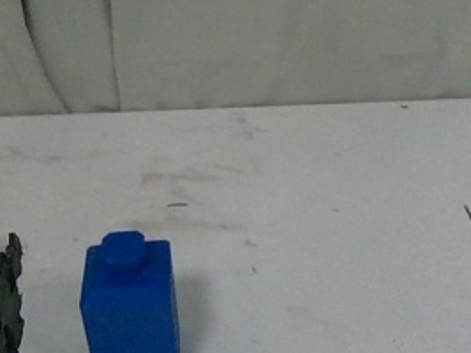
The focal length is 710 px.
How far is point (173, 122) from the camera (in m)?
0.61
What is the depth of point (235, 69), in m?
0.60
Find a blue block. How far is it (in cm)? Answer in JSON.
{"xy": [131, 318], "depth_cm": 34.9}
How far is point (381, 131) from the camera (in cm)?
59.1
